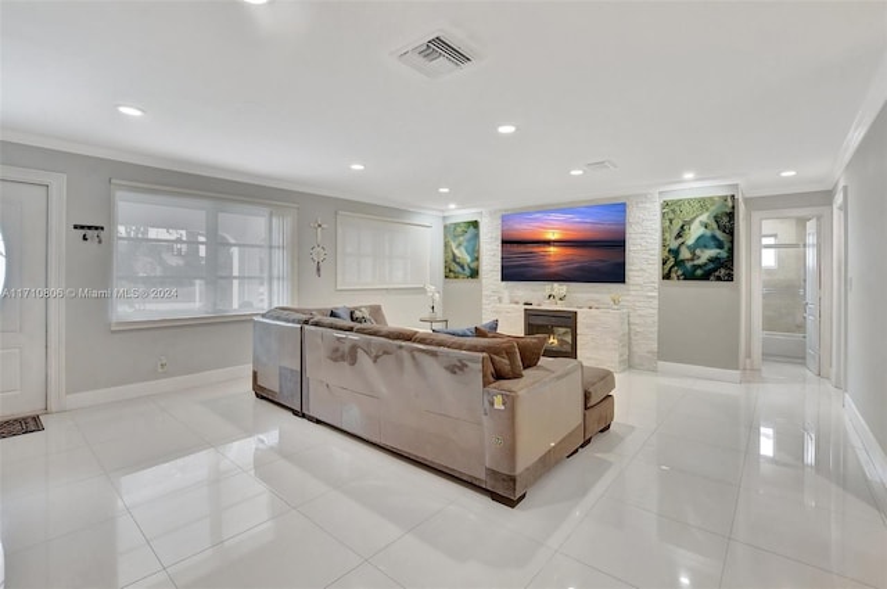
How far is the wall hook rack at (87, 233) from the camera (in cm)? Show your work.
Edge pixels: (72, 226), (104, 230)
Actual size ~ 31.9 cm
Size in pixels = sqrt((104 - 72)**2 + (230 - 226)**2) = 32 px
Focal length ~ 420 px
Depth = focal length * actual size / size in pixels = 420 * 31.9 / 32 = 418.7 cm
